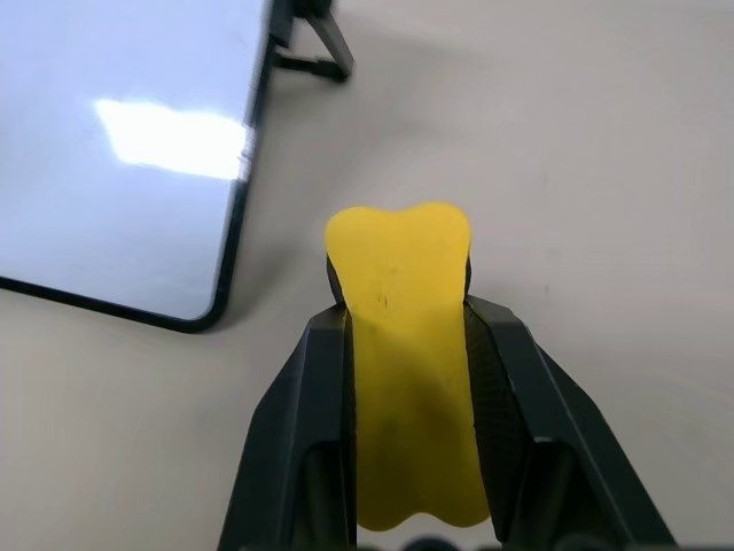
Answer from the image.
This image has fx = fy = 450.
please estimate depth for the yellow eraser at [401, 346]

It's about 8.9 centimetres away.

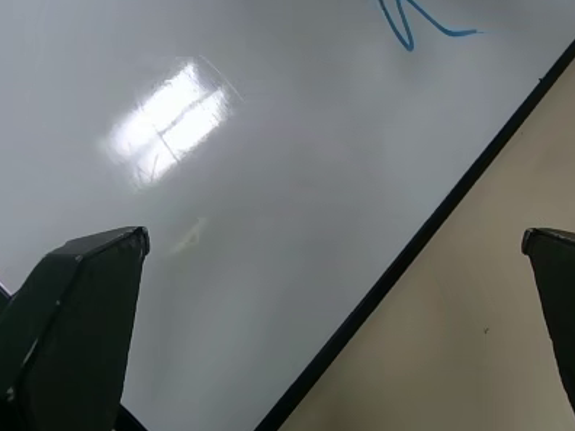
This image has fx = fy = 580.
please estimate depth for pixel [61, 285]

It's about 7.1 centimetres away.

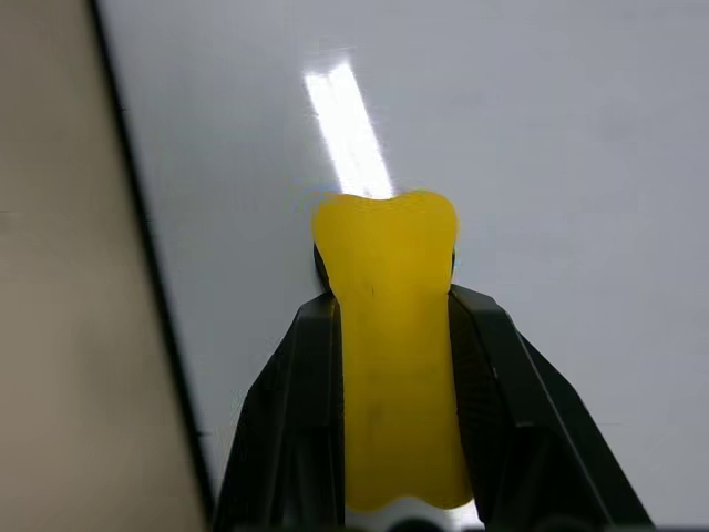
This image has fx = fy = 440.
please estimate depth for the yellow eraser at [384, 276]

It's about 9.4 centimetres away.

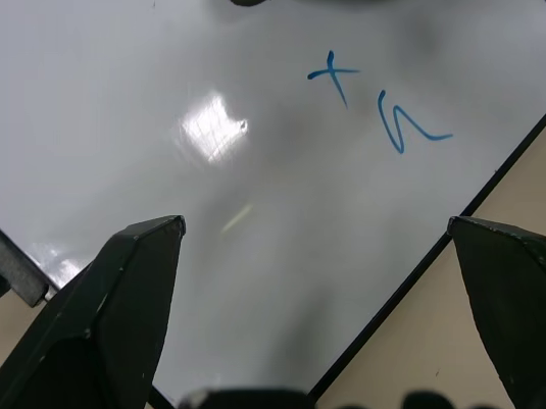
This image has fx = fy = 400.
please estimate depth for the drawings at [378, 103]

It's about 18.2 centimetres away.

